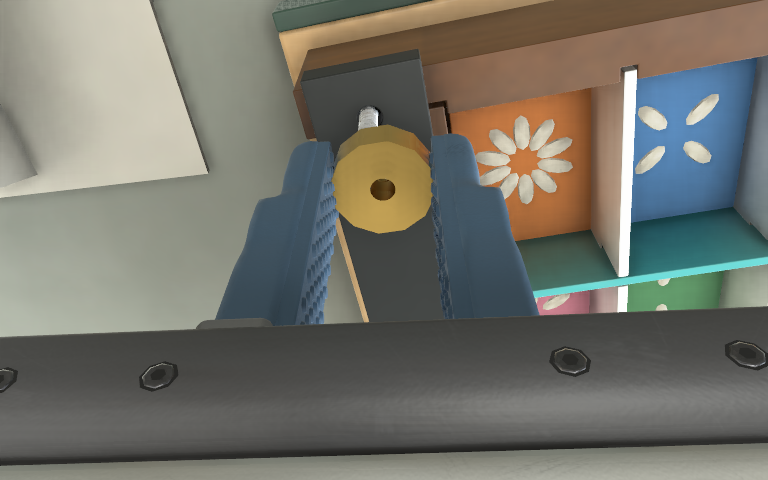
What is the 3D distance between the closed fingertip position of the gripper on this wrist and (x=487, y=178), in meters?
0.100

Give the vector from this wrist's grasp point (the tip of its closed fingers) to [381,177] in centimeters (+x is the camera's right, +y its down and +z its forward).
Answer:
(0.0, 0.3, -1.0)

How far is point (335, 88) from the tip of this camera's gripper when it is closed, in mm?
38

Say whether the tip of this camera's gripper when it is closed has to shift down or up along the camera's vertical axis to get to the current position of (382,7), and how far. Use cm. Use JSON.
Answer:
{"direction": "up", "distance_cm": 6.9}

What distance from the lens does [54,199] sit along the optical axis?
29.8cm

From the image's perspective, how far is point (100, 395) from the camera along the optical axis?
2.80 inches

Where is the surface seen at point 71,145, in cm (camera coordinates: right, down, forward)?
(-14.7, -4.4, 27.7)

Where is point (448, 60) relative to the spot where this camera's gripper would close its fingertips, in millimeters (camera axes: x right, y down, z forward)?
(21, -38, 27)

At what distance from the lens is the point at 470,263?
0.108 meters

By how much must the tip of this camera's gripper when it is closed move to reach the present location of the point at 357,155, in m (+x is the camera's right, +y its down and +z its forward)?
(-0.006, -0.002, -0.013)

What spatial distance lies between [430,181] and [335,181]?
0.98 inches

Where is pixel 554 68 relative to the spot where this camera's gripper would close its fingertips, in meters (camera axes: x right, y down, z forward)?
(0.055, -0.036, 0.027)

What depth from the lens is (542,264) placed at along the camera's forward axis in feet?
0.840

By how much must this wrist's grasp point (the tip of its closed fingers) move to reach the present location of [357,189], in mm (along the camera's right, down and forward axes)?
(-7, 6, -8)

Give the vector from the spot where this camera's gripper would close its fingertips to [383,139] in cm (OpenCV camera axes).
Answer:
(0.0, -0.6, -1.4)

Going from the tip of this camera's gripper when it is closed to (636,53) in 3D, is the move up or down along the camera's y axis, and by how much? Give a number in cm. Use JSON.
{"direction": "up", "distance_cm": 4.0}

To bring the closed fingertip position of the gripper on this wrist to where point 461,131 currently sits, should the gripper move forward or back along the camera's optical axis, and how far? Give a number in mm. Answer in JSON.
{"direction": "forward", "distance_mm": 78}

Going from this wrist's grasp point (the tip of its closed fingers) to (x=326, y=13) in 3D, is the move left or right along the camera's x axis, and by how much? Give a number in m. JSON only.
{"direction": "left", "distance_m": 0.022}

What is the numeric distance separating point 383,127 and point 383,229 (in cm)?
2.8

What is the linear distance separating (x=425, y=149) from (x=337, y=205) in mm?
28
